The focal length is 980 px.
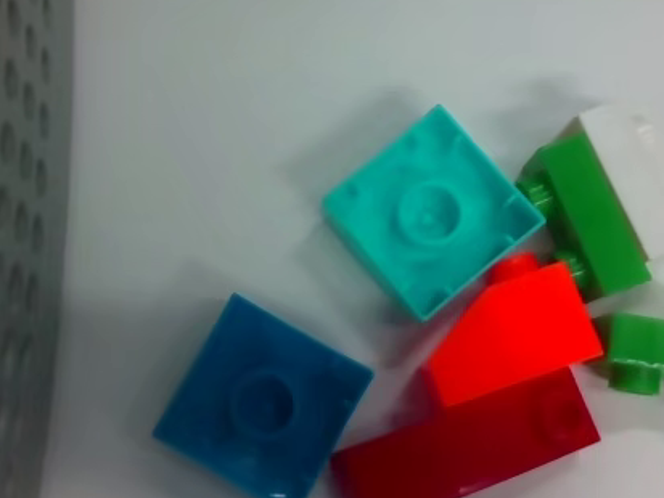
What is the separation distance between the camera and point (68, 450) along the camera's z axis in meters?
0.194

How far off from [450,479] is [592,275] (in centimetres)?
4.8

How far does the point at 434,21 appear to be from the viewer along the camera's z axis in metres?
0.213

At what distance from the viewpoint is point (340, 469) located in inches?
7.41

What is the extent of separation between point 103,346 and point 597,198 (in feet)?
0.336

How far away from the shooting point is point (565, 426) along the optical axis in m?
0.190

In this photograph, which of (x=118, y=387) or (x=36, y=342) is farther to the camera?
(x=118, y=387)

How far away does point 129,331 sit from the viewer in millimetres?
199

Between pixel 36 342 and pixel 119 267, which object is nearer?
pixel 36 342

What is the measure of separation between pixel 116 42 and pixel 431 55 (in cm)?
6.8

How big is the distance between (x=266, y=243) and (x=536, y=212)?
0.178ft

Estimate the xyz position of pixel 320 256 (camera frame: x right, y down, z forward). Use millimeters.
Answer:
(-2, 2, 203)

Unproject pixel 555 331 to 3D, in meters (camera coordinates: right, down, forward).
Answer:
(0.042, 0.016, 0.190)

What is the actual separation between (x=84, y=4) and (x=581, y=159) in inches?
4.30

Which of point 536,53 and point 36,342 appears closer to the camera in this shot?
point 36,342

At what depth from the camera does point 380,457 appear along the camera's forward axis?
0.608ft

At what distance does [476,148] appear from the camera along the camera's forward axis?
198mm

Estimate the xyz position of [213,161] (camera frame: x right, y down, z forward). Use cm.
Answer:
(-2.5, -1.9, 20.5)

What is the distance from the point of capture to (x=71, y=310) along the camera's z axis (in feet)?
0.652

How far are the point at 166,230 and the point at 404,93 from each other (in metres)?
0.058

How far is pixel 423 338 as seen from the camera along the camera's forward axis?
0.661 ft
